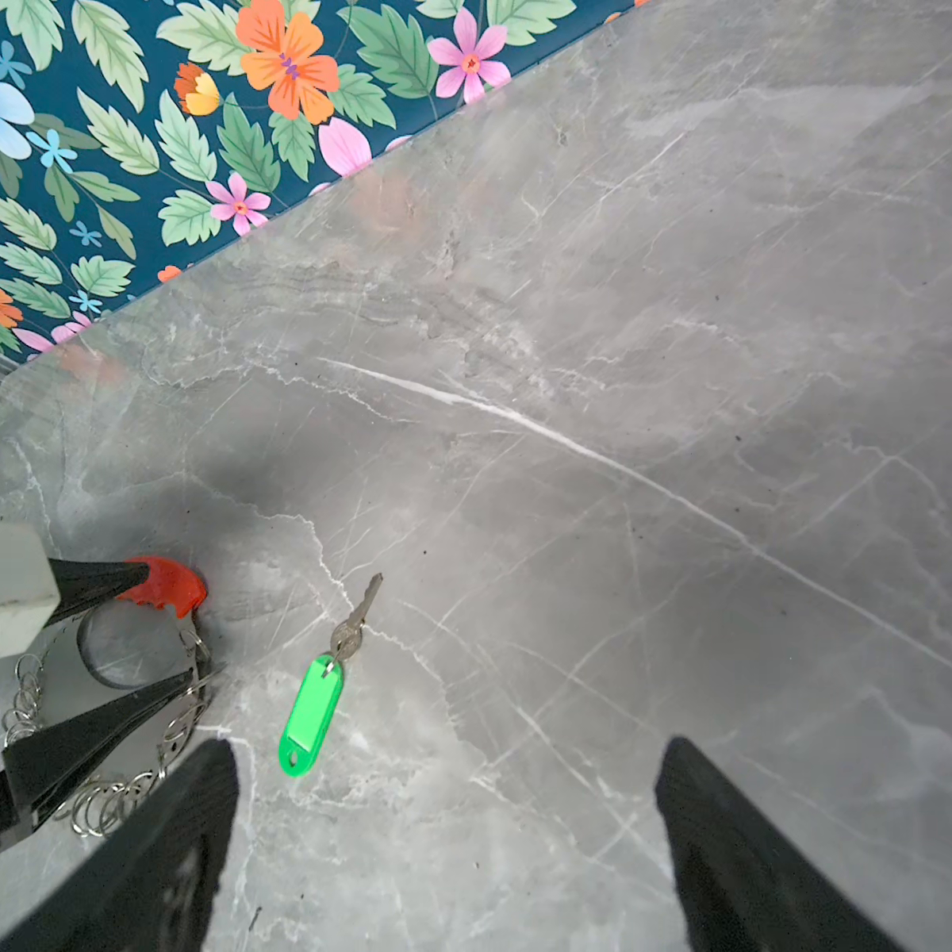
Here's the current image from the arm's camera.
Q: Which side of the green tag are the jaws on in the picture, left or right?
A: right
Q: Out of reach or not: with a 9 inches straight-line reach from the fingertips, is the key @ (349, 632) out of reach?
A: no
